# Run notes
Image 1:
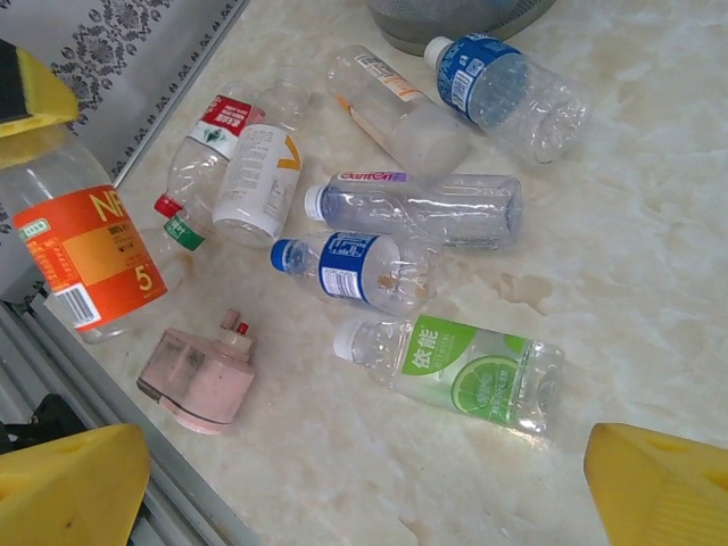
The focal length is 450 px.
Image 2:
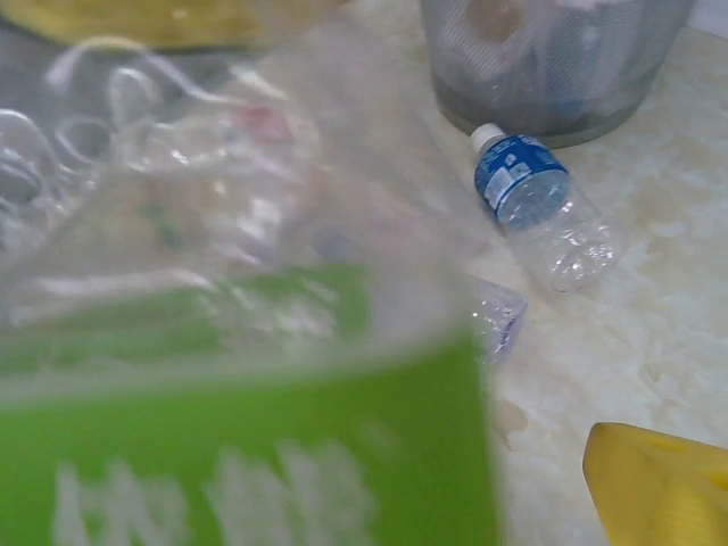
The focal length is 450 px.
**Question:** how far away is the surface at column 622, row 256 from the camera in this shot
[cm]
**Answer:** 35.2 cm

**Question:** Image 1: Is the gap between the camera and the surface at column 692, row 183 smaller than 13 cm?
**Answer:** No

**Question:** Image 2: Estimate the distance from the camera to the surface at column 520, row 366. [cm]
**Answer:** 32.8 cm

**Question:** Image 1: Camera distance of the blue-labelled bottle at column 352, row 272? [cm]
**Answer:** 33.6 cm

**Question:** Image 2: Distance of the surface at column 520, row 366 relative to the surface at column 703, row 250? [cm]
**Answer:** 17.0 cm

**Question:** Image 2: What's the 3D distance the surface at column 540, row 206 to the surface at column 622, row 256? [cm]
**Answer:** 8.2 cm

